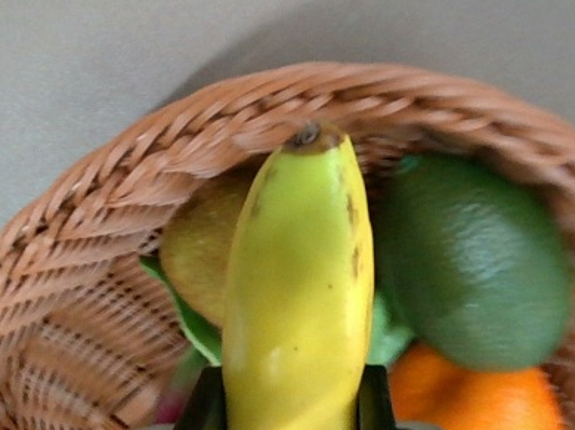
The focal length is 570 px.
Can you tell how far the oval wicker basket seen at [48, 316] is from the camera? Roughly 25.2 centimetres
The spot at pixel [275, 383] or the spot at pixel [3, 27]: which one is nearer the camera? The spot at pixel [275, 383]
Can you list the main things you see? A wicker basket, a banana, a dark green fruit, an orange fruit and a yellowish-brown fruit.
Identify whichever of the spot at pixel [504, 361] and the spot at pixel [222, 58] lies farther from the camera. The spot at pixel [222, 58]
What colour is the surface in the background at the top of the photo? The surface in the background is grey.
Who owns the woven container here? I can't tell from the photo who owns it.
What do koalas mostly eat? Koalas mostly eat eucalyptus leaves.
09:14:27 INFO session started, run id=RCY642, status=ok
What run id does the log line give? The log line gives the run id RCY642.
